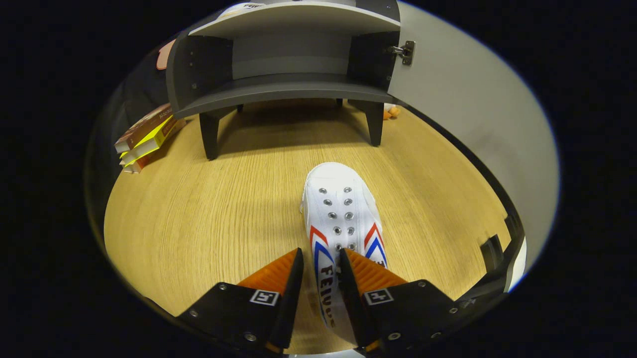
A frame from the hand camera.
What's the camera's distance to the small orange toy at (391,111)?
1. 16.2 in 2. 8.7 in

1

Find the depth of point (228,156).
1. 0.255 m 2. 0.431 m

1

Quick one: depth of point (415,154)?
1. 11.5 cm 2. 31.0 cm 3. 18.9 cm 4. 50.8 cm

2

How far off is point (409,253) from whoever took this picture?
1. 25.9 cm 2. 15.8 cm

2

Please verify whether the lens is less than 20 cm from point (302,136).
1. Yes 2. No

2

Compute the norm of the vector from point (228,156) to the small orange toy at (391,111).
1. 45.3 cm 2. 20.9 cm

1

